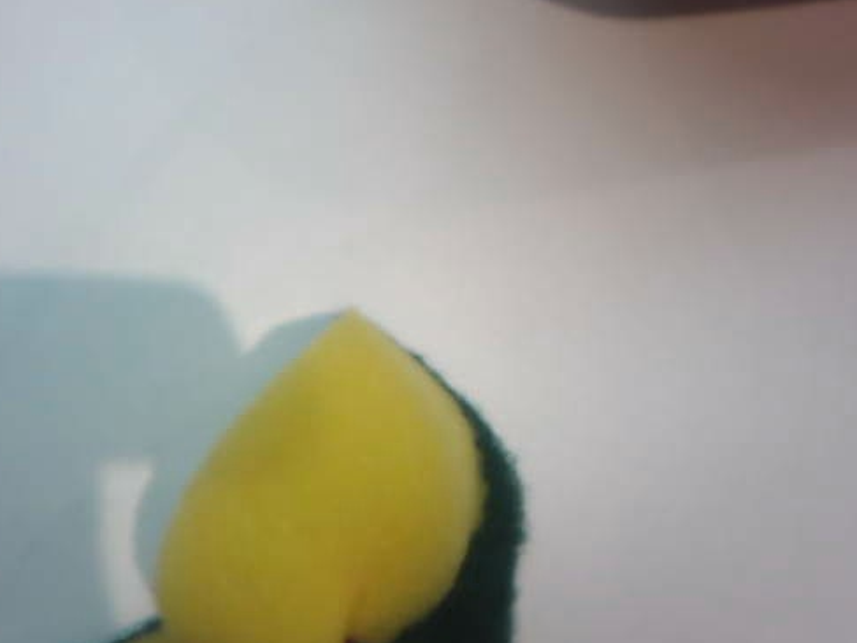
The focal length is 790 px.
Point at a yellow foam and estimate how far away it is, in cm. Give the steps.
Location: (322, 527)
Endpoints: (222, 441), (414, 621)
Size in the image = sqrt((414 - 222)^2 + (621 - 441)^2) = 263 px
True size ≈ 3.3 cm
Distance from the camera = focal length * true size / size in the image = 790 * 3.3 / 263 = 9.9 cm
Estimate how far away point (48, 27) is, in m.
0.10
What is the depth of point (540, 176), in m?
0.12
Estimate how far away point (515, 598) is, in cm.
11.1
